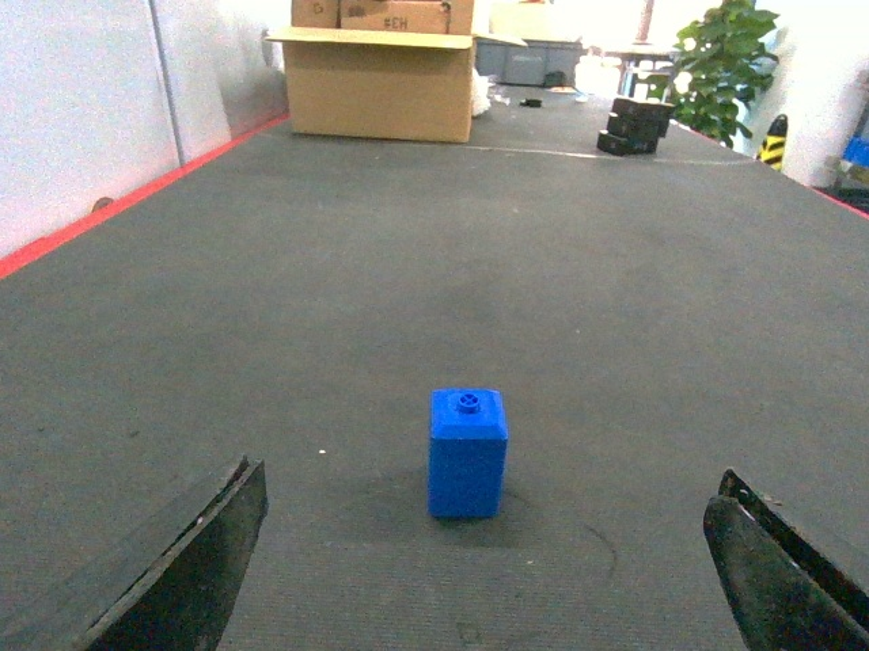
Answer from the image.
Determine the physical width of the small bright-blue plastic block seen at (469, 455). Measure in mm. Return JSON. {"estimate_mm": 45}
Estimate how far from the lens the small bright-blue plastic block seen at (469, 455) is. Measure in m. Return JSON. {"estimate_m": 0.321}
